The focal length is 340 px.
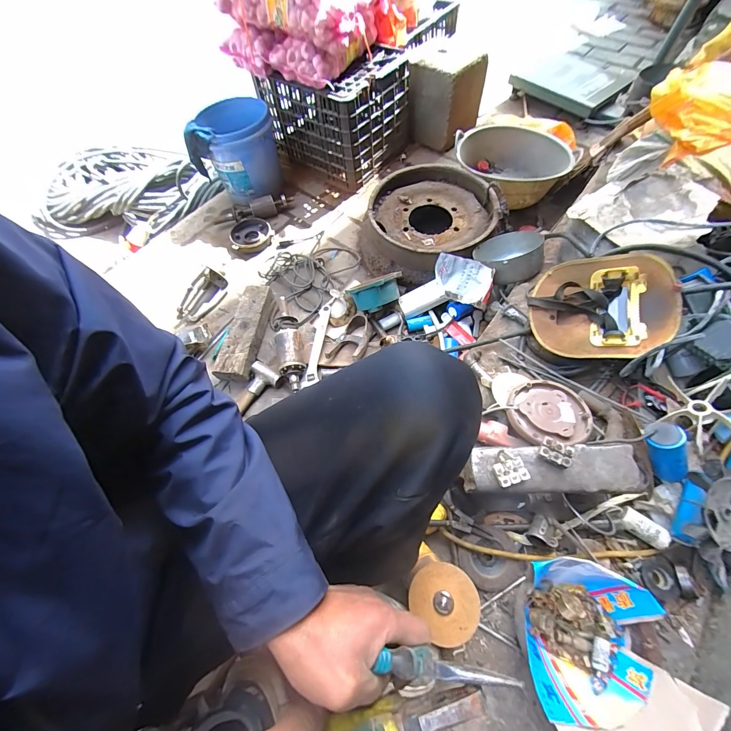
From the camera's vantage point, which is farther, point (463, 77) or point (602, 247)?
point (463, 77)

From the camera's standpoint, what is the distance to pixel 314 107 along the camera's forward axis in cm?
127.8

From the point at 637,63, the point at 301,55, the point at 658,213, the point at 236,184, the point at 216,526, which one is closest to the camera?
the point at 216,526

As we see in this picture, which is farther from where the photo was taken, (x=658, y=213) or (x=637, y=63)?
(x=637, y=63)

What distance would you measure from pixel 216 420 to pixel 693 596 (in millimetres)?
752

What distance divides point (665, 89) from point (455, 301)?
719 mm

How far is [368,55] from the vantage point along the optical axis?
1.267 m

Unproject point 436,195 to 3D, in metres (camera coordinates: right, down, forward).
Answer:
(0.243, -0.581, 1.157)

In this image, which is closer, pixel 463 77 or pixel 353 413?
pixel 353 413

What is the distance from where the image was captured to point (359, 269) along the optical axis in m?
1.172

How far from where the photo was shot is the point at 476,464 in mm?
533

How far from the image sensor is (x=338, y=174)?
4.584 feet

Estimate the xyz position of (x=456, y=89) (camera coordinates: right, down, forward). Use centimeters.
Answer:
(33.6, -102.1, 124.9)

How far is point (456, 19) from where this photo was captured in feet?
4.613

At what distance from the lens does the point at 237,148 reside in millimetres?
1246

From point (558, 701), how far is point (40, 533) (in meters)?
0.576

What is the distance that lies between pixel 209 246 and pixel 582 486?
140.2 cm

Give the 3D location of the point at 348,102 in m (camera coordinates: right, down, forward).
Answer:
(-0.055, -0.868, 1.114)

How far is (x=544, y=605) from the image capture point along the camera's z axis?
1.704ft

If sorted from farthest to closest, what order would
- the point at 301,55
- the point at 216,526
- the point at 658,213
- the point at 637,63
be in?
the point at 637,63 > the point at 301,55 > the point at 658,213 > the point at 216,526

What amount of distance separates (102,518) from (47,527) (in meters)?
0.024

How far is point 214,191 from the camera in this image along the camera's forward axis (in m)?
1.525

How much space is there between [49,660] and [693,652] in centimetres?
76.0
